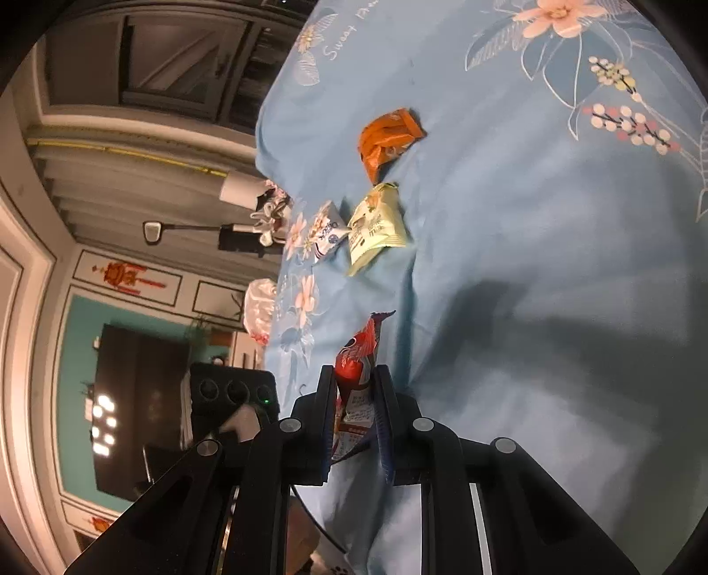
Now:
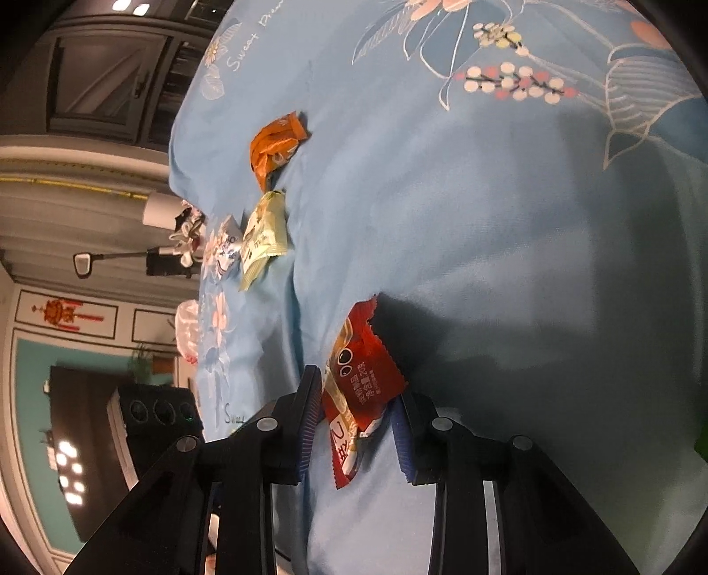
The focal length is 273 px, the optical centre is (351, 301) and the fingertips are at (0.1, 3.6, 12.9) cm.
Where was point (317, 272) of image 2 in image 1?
[439, 269]
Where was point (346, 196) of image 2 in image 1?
[475, 201]
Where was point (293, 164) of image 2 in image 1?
[406, 160]
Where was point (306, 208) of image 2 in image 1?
[430, 205]
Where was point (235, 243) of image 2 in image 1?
[337, 228]
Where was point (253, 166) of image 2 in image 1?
[363, 156]
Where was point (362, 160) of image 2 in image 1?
[491, 170]
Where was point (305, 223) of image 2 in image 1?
[429, 220]
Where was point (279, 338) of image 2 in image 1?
[387, 328]
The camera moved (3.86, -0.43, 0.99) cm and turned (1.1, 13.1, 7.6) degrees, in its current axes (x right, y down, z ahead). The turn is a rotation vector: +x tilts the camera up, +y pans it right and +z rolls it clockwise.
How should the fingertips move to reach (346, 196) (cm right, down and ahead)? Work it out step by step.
Same point in image 1: (475, 201)
Lens distortion: too large to triangulate
Depth by eye ≈ 16.7 cm
Right of the camera ≈ -0.3 cm
Down from the camera ≈ -6.7 cm
Offset = (right, down, depth) - fingertips = (-0.3, -6.7, 16.7) - (0.1, 3.6, 12.9) = (-0.4, -10.3, 3.8) cm
Between the fingers? no
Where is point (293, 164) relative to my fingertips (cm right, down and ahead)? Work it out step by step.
Same point in image 1: (406, 160)
Lens distortion: too large to triangulate
Depth by eye ≈ 25.0 cm
Right of the camera ≈ -5.9 cm
Down from the camera ≈ -14.0 cm
Offset = (right, down, depth) - fingertips = (-5.9, -14.0, 25.0) - (0.1, 3.6, 12.9) = (-6.0, -17.6, 12.1) cm
Between the fingers? no
